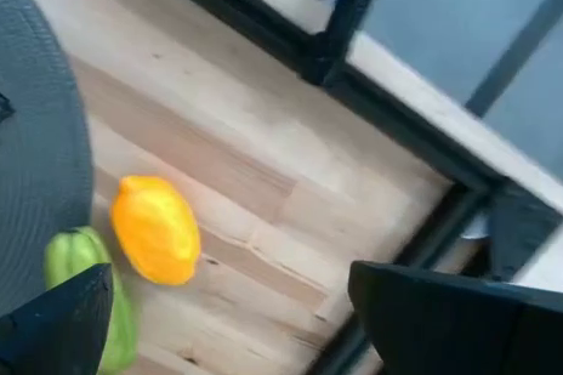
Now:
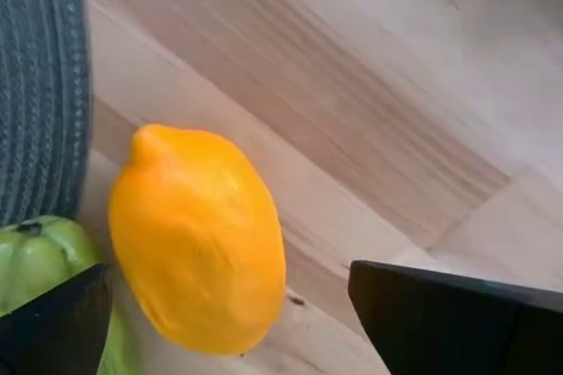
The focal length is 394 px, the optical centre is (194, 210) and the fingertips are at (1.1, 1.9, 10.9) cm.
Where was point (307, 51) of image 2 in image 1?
[192, 135]
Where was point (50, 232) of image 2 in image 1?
[83, 231]
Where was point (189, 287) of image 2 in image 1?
[154, 245]
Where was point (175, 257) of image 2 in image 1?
[146, 233]
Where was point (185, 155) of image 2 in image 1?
[145, 188]
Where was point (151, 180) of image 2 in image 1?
[130, 199]
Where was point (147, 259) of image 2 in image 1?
[133, 235]
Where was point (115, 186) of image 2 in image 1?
[114, 203]
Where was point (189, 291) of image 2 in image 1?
[154, 249]
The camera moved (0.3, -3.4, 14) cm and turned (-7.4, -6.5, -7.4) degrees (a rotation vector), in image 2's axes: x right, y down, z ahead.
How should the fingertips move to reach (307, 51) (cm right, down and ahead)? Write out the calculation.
In image 1: (192, 135)
Lens distortion: small
Without the rotation = (192, 135) rotated by (7.4, 6.5, 7.4) degrees = (251, 83)
Shift in x = 251 - 307 = -56 px
Pixels from centre = 251 - 194 = 57 px
Depth = (focal length * move right - pixels from centre * move ahead) / shift = (394 * 0.3 - 57 * 14) / (-56) = (118.2 - 798) / (-56) = -679.8 / (-56) = 12.1 cm
Right of the camera = (x - centre x) * depth / focal length = (307 - 194) * 12.1 / 394 = 3.5 cm
Down from the camera = (y - centre y) * depth / focal length = (51 - 210) * 12.1 / 394 = -4.9 cm
From the fingertips = (right, down, depth) - fingertips = (3.5, -4.9, 12.1) - (1.1, 1.9, 10.9) = (2.4, -6.8, 1.2) cm
Between the fingers? no
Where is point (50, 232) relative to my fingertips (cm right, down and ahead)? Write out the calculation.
In image 1: (83, 231)
Lens distortion: small
Without the rotation = (83, 231) rotated by (7.4, 6.5, 7.4) degrees = (131, 169)
Shift in x = 131 - 50 = 81 px
Pixels from centre = 131 - 194 = -63 px
Depth = (focal length * move right - pixels from centre * move ahead) / shift = (394 * 0.3 - (-63) * 14) / 81 = (118.2 - (-882)) / 81 = 1000.2 / 81 = 12.3 cm
Right of the camera = (x - centre x) * depth / focal length = (50 - 194) * 12.3 / 394 = -4.5 cm
Down from the camera = (y - centre y) * depth / focal length = (232 - 210) * 12.3 / 394 = 0.7 cm
From the fingertips = (right, down, depth) - fingertips = (-4.5, 0.7, 12.3) - (1.1, 1.9, 10.9) = (-5.6, -1.2, 1.4) cm
Between the fingers? no
